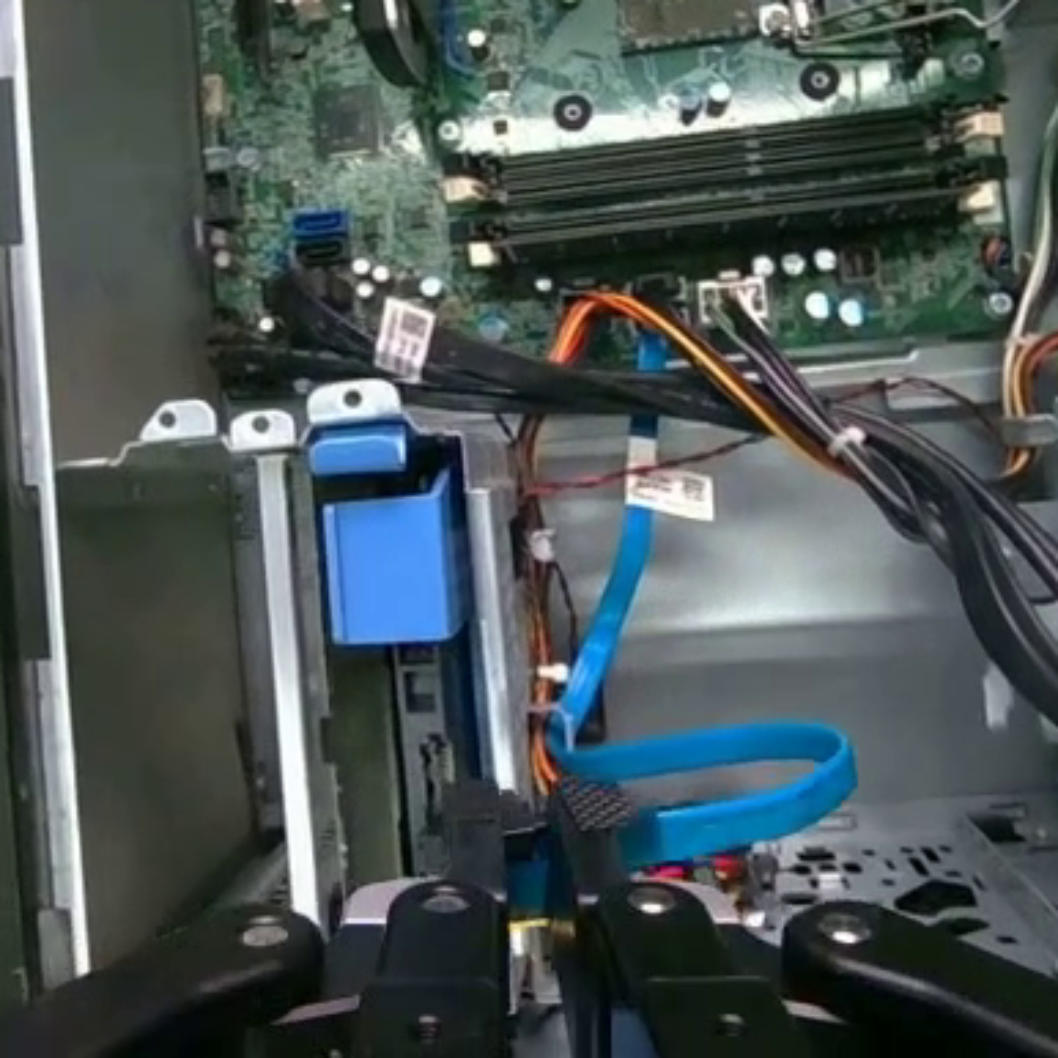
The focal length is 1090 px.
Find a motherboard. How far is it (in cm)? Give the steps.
Location: (563, 17)
Edge pixels: (201, 46), (996, 46)
Size in the image = 996 − 201 = 795 px
Real size ≈ 24.9 cm
Depth = focal length × real size ÷ size in the image = 1090 × 24.9 ÷ 795 = 34.1 cm
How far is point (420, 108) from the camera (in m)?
0.348
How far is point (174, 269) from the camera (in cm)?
31.4
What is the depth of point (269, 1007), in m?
0.100
